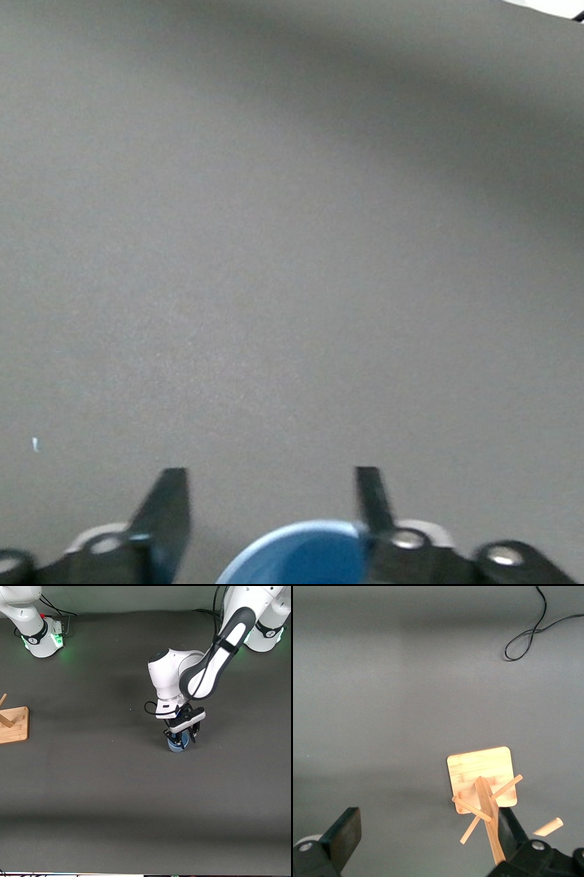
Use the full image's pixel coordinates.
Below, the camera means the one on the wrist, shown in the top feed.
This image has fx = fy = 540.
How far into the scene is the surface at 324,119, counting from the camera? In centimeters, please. Depth: 40.3 cm.
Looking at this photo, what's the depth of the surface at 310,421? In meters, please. That's 0.292 m.
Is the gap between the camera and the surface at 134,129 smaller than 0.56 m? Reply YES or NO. YES
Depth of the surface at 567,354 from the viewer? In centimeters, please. 30.4 cm.
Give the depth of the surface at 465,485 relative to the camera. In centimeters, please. The camera is 27.1 cm from the surface at 465,485.
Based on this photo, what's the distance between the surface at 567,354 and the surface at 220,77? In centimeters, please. It comes to 32.1 cm.
